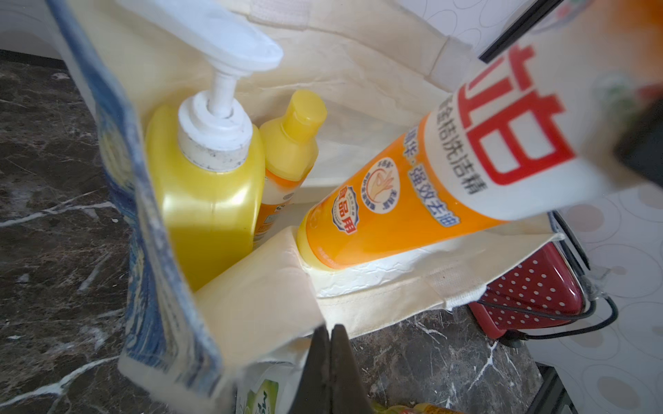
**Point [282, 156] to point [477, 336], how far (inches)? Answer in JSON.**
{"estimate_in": 22.1}

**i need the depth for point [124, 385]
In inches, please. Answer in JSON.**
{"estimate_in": 9.0}

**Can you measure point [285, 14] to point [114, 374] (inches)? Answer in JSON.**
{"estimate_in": 13.2}

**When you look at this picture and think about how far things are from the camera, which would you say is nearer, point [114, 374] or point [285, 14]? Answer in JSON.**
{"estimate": "point [285, 14]"}

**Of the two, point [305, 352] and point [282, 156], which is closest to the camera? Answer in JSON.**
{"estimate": "point [305, 352]"}

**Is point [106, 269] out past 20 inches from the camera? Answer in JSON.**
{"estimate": false}

